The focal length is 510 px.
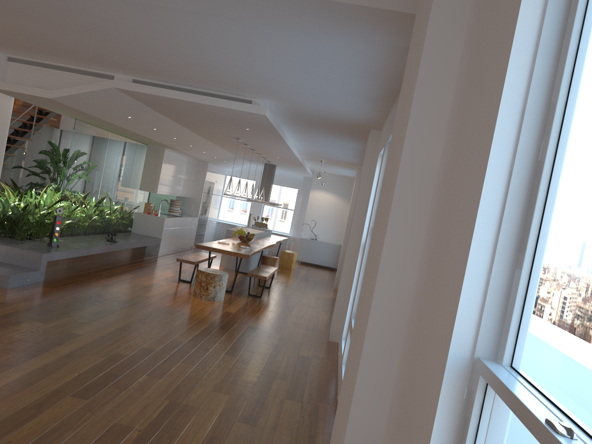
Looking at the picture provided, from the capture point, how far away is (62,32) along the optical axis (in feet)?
15.0

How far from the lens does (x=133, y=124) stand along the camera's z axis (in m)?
7.87

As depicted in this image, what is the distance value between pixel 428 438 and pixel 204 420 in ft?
9.02

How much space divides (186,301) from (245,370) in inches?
102

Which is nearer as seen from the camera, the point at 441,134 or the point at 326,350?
the point at 441,134

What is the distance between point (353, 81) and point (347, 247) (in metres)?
2.62

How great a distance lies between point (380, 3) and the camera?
8.33 feet

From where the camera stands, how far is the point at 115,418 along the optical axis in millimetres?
3346

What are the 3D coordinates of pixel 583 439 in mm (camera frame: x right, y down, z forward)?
(396, 300, 708)

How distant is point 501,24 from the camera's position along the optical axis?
1.22 metres

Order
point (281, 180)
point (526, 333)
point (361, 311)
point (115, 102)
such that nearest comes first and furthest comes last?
1. point (526, 333)
2. point (361, 311)
3. point (115, 102)
4. point (281, 180)

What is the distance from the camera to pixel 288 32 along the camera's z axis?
3.41 metres

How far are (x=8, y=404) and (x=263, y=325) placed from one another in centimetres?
363

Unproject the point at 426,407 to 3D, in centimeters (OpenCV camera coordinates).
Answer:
(31, 44, 121)

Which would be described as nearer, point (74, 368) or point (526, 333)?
point (526, 333)

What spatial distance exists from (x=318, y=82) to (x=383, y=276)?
320 cm

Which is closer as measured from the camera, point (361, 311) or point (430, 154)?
point (430, 154)

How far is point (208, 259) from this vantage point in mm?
8349

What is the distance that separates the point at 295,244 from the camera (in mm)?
15633

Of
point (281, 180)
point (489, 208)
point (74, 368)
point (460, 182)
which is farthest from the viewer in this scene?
point (281, 180)

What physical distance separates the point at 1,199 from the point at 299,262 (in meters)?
8.40

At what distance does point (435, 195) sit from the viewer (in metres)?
1.66

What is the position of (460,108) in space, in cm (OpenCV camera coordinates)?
(49, -34, 153)
